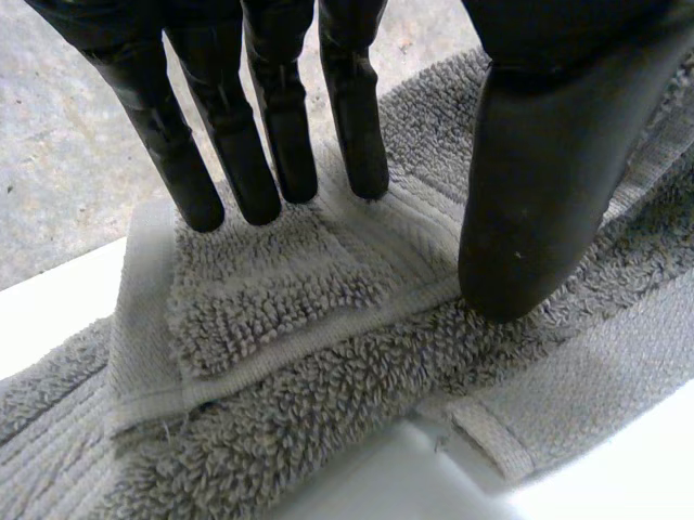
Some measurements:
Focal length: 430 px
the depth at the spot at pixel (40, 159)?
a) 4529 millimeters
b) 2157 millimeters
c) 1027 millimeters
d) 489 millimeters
d) 489 millimeters
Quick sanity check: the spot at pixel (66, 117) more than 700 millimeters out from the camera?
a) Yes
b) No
b) No
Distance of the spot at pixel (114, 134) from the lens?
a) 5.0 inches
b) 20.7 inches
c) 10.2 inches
b) 20.7 inches
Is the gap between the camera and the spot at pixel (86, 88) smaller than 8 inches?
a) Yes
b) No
b) No
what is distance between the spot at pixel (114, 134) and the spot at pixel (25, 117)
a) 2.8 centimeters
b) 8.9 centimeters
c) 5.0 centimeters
b) 8.9 centimeters
